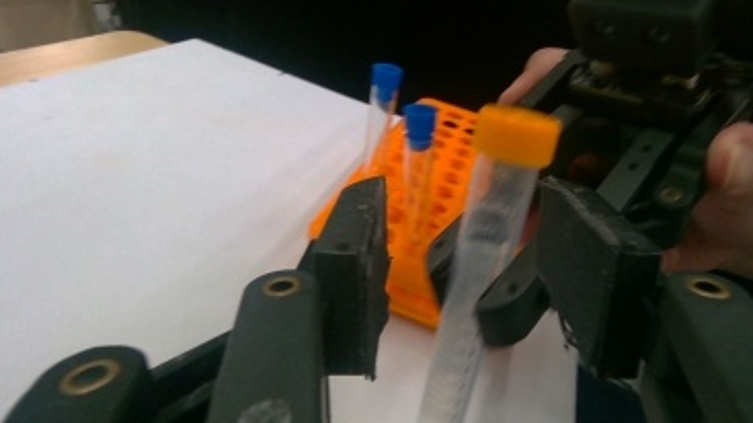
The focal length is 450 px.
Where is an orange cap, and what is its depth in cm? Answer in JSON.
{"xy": [516, 134], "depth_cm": 10.8}
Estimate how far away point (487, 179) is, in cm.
11.4
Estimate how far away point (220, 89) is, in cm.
45.7
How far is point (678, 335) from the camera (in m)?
0.063
